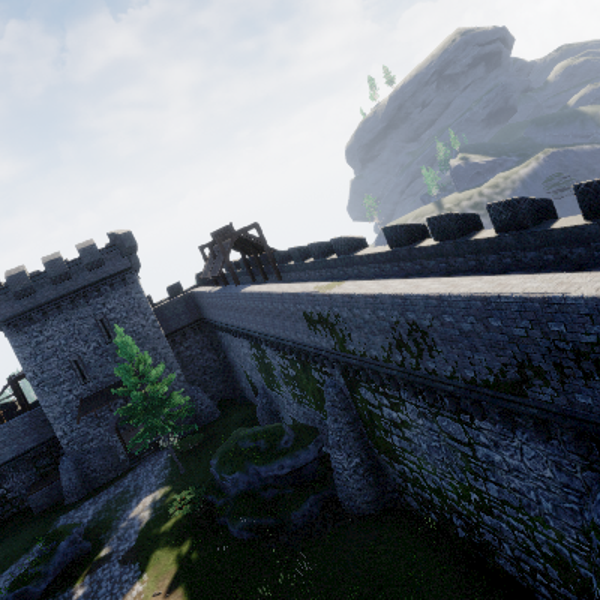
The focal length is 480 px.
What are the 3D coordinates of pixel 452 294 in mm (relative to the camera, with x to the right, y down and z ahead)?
(3515, -148, 10974)

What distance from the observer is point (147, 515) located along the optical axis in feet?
98.3

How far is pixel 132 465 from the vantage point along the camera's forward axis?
3916 centimetres

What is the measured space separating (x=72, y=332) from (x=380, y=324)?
3017 centimetres

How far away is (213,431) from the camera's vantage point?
38368 mm

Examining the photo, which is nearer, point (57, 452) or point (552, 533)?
point (552, 533)

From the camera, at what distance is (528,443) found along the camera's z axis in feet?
39.0

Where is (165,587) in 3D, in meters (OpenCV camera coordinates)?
(-6.04, 12.91, 23.27)

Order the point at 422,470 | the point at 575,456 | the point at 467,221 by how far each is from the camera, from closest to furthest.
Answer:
1. the point at 575,456
2. the point at 467,221
3. the point at 422,470

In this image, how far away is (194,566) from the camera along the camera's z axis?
23677 millimetres

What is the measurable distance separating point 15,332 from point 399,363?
31.9 metres

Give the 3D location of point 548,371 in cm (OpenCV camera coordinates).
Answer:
(489, 137, 945)

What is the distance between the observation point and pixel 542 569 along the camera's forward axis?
13992 millimetres

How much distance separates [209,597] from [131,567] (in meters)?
6.46

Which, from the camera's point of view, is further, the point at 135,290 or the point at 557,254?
the point at 135,290

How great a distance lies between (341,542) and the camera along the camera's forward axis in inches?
823

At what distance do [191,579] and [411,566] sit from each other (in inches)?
413

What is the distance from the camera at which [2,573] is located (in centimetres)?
3073

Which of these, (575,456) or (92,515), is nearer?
(575,456)

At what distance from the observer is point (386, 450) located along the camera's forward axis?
20328 mm

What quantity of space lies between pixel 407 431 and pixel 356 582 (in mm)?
5962

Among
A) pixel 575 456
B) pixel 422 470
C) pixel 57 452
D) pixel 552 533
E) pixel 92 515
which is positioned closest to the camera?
pixel 575 456

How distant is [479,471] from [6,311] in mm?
33834
